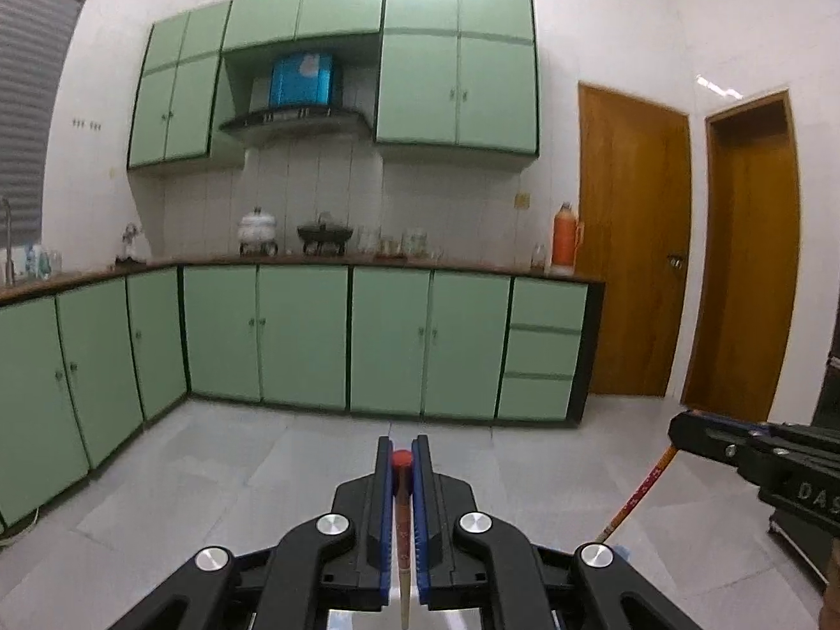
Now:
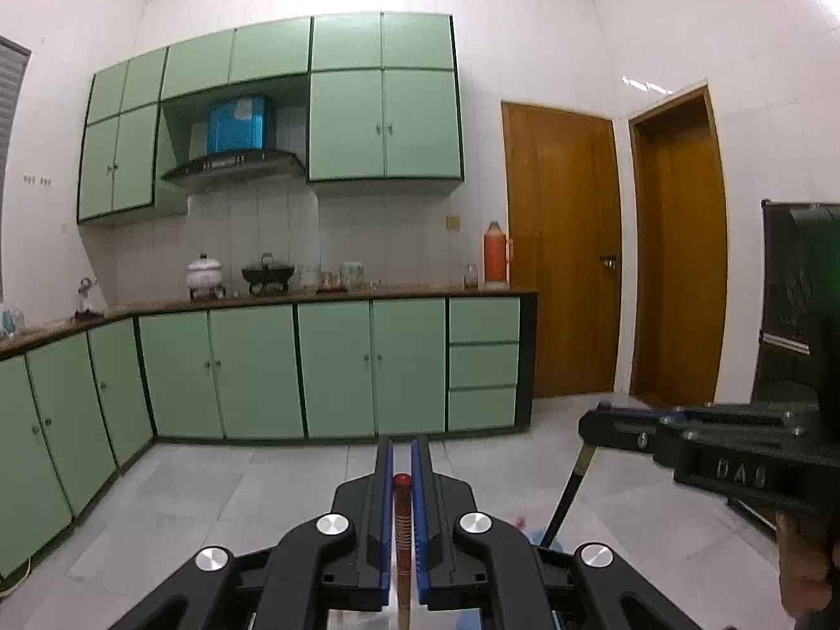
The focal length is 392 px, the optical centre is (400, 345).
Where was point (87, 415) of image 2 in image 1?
[117, 364]
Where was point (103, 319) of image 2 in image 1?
[144, 267]
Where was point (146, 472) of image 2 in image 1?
[175, 428]
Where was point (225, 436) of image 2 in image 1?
[262, 399]
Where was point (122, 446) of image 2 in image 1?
[151, 399]
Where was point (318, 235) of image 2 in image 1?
[380, 200]
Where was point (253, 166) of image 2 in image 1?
[317, 121]
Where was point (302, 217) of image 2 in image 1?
[365, 181]
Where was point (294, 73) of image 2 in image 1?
[365, 31]
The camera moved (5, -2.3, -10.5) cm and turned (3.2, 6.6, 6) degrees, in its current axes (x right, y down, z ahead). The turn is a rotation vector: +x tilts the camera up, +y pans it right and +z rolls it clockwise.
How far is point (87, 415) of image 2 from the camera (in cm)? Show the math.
In image 1: (117, 364)
Lens distortion: too large to triangulate
Depth by eye ≈ 128.9 cm
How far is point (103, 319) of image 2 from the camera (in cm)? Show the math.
In image 1: (144, 267)
Lens distortion: too large to triangulate
Depth by eye ≈ 148.8 cm
